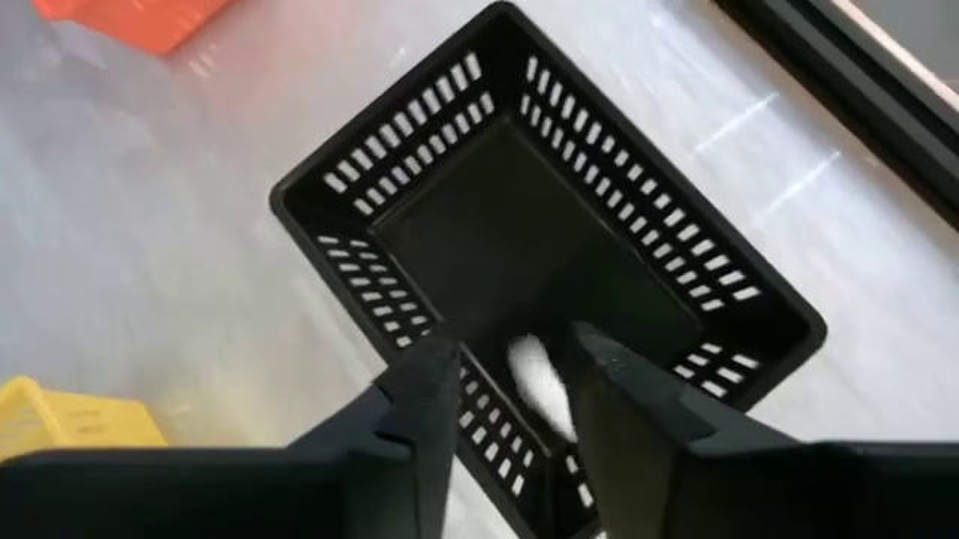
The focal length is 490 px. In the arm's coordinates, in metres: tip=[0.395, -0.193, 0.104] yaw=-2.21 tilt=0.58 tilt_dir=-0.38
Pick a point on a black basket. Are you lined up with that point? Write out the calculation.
Black basket: pixel (487, 210)
Going straight down, the gripper lands at: (541, 357)
Offset right in the picture ≈ -0.022 m
Offset up in the picture ≈ 0.063 m
Picture right, in the arm's axes = (cos(yaw), sin(yaw)) = (cos(-2.21), sin(-2.21)) = (-0.597, -0.803)
Picture up, in the arm's axes = (-sin(yaw), cos(yaw)) = (0.803, -0.597)
Move = offset right × picture right + offset up × picture up = -0.022 × (-0.597, -0.803) + 0.063 × (0.803, -0.597) = (0.064, -0.020) m
Target = tip + move = (0.395, -0.193) + (0.064, -0.020) = (0.459, -0.213) m
Length of the move = √(0.064² + (-0.020)²) = 0.067 m
Lined up (within 0.02 m)? 0.067 ≥ 0.02, so no
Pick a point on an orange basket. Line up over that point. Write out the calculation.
Orange basket: pixel (147, 23)
Going straight down, the gripper lands at: (541, 357)
Offset right in the picture ≈ -0.174 m
Offset up in the picture ≈ 0.151 m
Picture right, in the arm's axes = (cos(yaw), sin(yaw)) = (cos(-2.21), sin(-2.21)) = (-0.597, -0.803)
Picture up, in the arm's axes = (-sin(yaw), cos(yaw)) = (0.803, -0.597)
Move = offset right × picture right + offset up × picture up = -0.174 × (-0.597, -0.803) + 0.151 × (0.803, -0.597) = (0.225, 0.050) m
Target = tip + move = (0.395, -0.193) + (0.225, 0.050) = (0.620, -0.143) m
Length of the move = √(0.225² + 0.050²) = 0.230 m
Lined up to begin with (within 0.02 m)? 0.230 ≥ 0.02, so no
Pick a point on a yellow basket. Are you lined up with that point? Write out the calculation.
Yellow basket: pixel (51, 419)
Going straight down, the gripper lands at: (541, 357)
Offset right in the picture ≈ -0.166 m
Offset up in the picture ≈ -0.023 m
Picture right, in the arm's axes = (cos(yaw), sin(yaw)) = (cos(-2.21), sin(-2.21)) = (-0.597, -0.803)
Picture up, in the arm's axes = (-sin(yaw), cos(yaw)) = (0.803, -0.597)
Move = offset right × picture right + offset up × picture up = -0.166 × (-0.597, -0.803) + (-0.023) × (0.803, -0.597) = (0.081, 0.147) m
Target = tip + move = (0.395, -0.193) + (0.081, 0.147) = (0.476, -0.046) m
Length of the move = √(0.081² + 0.147²) = 0.168 m
Lined up (within 0.02 m)? 0.168 ≥ 0.02, so no
